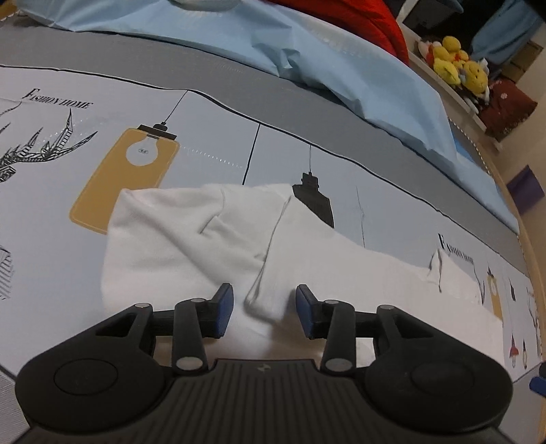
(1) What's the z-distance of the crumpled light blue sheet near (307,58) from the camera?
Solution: about 35.9 centimeters
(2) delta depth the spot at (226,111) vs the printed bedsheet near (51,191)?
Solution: about 12.6 centimeters
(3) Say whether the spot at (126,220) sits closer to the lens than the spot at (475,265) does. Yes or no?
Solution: yes
